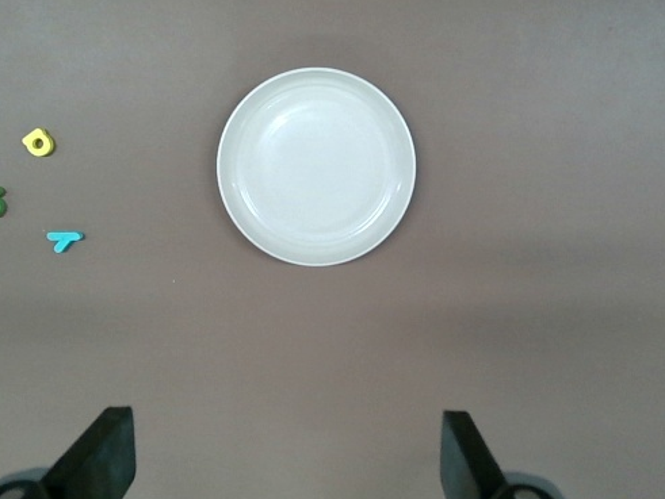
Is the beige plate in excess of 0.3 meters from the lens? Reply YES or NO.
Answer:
YES
